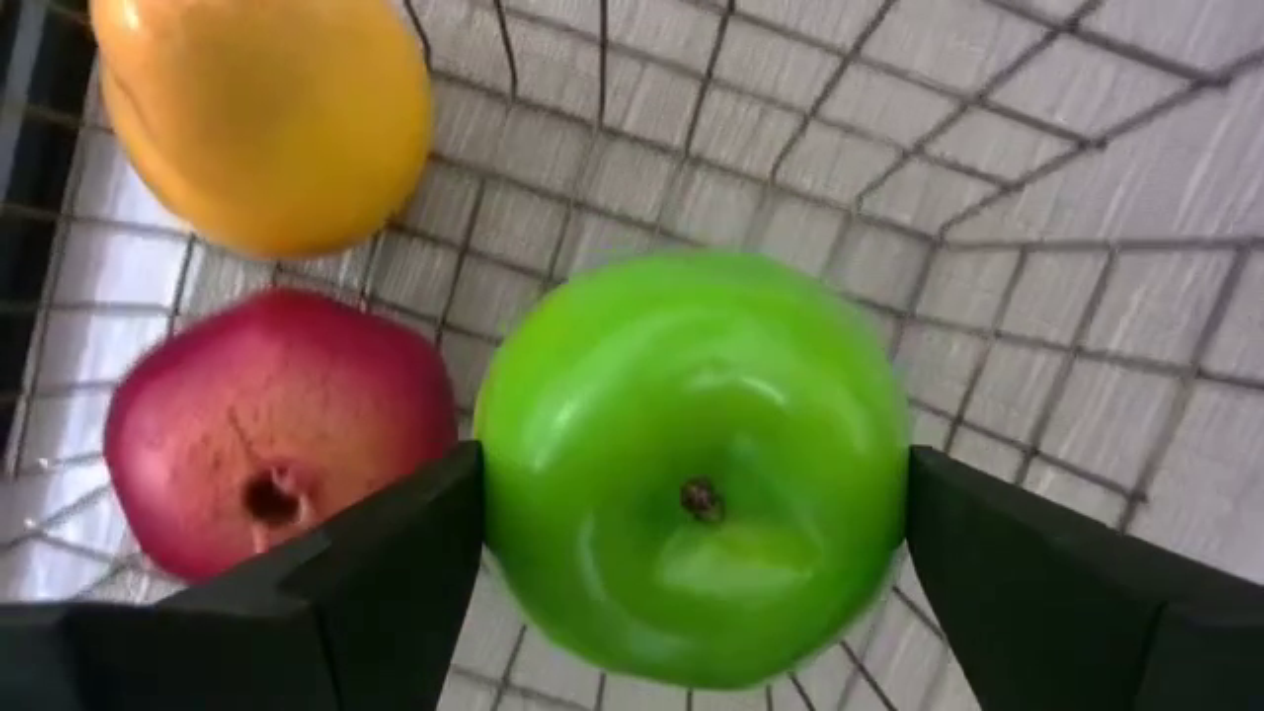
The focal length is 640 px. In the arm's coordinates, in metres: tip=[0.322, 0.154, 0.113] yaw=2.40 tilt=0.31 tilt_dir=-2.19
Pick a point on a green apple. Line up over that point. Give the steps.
Green apple: pixel (692, 465)
Where the gripper would land: (697, 473)
Offset right in the image ≈ -0.001 m
Offset up in the image ≈ 0.004 m
Image right, in the arm's axes = (cos(yaw), sin(yaw)) = (cos(2.40), sin(2.40)) = (-0.737, 0.675)
Image up, in the arm's axes = (-sin(yaw), cos(yaw)) = (-0.675, -0.737)
Move = offset right * image right + offset up * image up = -0.001 * (-0.737, 0.675) + 0.004 * (-0.675, -0.737) = (-0.002, -0.004) m
New position = tip + move = (0.322, 0.154) + (-0.002, -0.004) = (0.320, 0.150) m
Distance to move = sqrt((-0.002)^2 + (-0.004)^2) = 0.004 m
Lined up before moving (within 0.02 m)? 0.004 < 0.02, so yes
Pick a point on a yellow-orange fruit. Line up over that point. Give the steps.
Yellow-orange fruit: pixel (267, 121)
Where the gripper would land: (697, 473)
Offset right in the image ≈ -0.089 m
Offset up in the image ≈ 0.069 m
Image right, in the arm's axes = (cos(yaw), sin(yaw)) = (cos(2.40), sin(2.40)) = (-0.737, 0.675)
Image up, in the arm's axes = (-sin(yaw), cos(yaw)) = (-0.675, -0.737)
Move = offset right * image right + offset up * image up = -0.089 * (-0.737, 0.675) + 0.069 * (-0.675, -0.737) = (0.019, -0.111) m
New position = tip + move = (0.322, 0.154) + (0.019, -0.111) = (0.341, 0.043) m
Distance to move = sqrt(0.019^2 + (-0.111)^2) = 0.113 m
Lined up before moving (within 0.02 m)? 0.113 >= 0.02, so no
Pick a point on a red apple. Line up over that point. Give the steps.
Red apple: pixel (267, 425)
Where the gripper would land: (697, 473)
Offset right in the image ≈ -0.089 m
Offset up in the image ≈ 0.005 m
Image right, in the arm's axes = (cos(yaw), sin(yaw)) = (cos(2.40), sin(2.40)) = (-0.737, 0.675)
Image up, in the arm's axes = (-sin(yaw), cos(yaw)) = (-0.675, -0.737)
Move = offset right * image right + offset up * image up = -0.089 * (-0.737, 0.675) + 0.005 * (-0.675, -0.737) = (0.062, -0.064) m
New position = tip + move = (0.322, 0.154) + (0.062, -0.064) = (0.384, 0.090) m
Distance to move = sqrt(0.062^2 + (-0.064)^2) = 0.089 m
Lined up before moving (within 0.02 m)? 0.089 >= 0.02, so no
